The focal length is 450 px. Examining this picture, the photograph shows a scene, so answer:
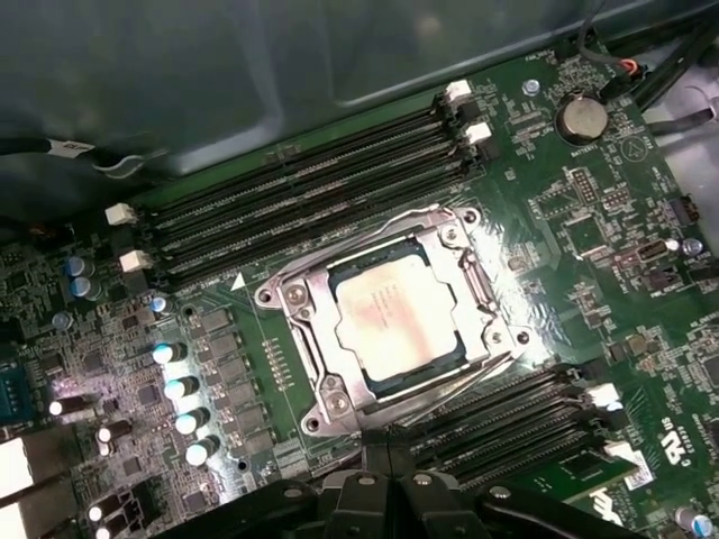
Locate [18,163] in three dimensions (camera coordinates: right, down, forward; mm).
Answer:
(-112, -36, 145)

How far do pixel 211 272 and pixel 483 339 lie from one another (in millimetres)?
116

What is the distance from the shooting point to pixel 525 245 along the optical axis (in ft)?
0.635

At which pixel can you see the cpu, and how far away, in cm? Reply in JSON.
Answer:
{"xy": [393, 316], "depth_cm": 17.9}

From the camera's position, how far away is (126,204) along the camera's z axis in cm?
17.6

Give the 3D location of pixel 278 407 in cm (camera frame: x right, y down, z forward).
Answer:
(-3.2, 5.4, 18.1)

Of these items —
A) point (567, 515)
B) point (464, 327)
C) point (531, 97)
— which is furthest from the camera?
point (531, 97)

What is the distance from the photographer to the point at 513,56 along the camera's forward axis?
207 mm

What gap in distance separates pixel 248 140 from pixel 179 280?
67mm

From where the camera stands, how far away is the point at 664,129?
0.715ft

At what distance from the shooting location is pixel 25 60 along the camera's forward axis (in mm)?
116

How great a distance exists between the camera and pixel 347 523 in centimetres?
8.6

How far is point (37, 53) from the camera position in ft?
0.377

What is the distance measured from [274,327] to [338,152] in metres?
0.080

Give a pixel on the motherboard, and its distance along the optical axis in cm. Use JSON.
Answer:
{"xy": [584, 215], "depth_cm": 19.7}

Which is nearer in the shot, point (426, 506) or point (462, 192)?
point (426, 506)

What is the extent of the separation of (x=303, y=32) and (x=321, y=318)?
0.338ft

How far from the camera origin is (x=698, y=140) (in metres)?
0.219

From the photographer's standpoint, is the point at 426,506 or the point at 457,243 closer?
the point at 426,506
